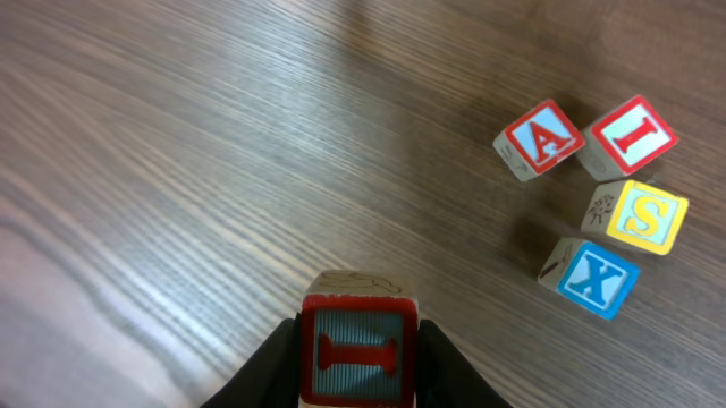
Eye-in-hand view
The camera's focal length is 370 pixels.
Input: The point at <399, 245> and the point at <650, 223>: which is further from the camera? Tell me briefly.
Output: The point at <399, 245> lies farther out.
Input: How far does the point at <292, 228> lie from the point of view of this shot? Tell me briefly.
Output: It's about 0.236 m away.
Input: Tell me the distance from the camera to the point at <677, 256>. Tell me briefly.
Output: I'd estimate 0.199 m.
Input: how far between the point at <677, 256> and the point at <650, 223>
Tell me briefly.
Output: It's about 0.046 m.
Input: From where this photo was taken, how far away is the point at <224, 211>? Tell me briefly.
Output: Approximately 0.245 m.
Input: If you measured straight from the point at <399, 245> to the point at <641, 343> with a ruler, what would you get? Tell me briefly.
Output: It comes to 0.143 m.
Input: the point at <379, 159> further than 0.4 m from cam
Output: No.
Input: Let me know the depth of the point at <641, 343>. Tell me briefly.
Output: Roughly 0.201 m.
